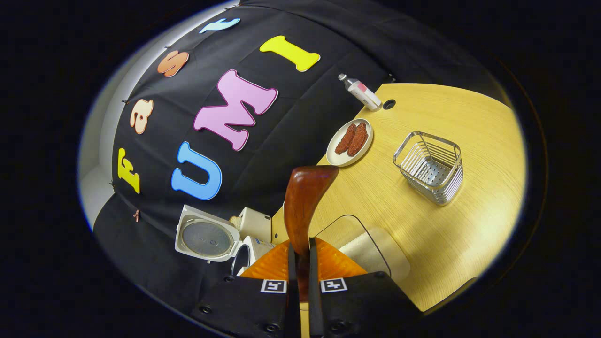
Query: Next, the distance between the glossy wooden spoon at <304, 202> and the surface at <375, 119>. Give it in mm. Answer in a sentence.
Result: The vector from the glossy wooden spoon at <304, 202> to the surface at <375, 119> has a length of 481mm.
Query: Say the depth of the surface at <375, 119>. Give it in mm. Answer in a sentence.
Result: The picture puts the surface at <375, 119> at a depth of 436mm.
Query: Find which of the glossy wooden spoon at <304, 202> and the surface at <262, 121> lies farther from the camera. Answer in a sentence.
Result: Comparing how far the glossy wooden spoon at <304, 202> and the surface at <262, 121> are from the camera, the farther is the surface at <262, 121>.
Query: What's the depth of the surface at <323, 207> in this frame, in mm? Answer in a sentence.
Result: The range from the camera to the surface at <323, 207> is 462mm.
